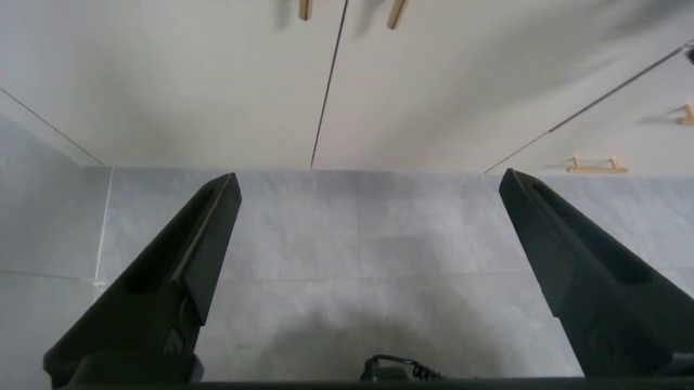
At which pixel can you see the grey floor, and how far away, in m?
(358,260), 0.781 m

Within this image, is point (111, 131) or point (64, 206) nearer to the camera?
point (111, 131)

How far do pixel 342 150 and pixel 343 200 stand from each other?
27.0 cm

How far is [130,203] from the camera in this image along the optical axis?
0.72m

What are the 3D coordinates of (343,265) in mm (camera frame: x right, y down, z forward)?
(-5, 147, 772)

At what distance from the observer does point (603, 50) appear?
1.111 ft

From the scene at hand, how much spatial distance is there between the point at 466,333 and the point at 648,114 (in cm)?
55.0

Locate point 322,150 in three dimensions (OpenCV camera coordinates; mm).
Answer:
(-35, -74, 543)

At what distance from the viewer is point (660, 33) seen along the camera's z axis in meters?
0.32

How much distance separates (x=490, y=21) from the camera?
0.954 feet

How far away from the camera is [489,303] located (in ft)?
2.72

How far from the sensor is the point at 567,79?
38.7 cm

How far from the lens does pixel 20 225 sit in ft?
1.65

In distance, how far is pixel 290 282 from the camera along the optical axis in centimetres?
74.6

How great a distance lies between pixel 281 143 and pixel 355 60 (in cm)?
21.0

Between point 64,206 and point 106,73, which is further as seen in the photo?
point 64,206

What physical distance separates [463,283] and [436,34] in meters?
0.65

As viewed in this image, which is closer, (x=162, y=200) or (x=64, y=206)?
(x=64, y=206)
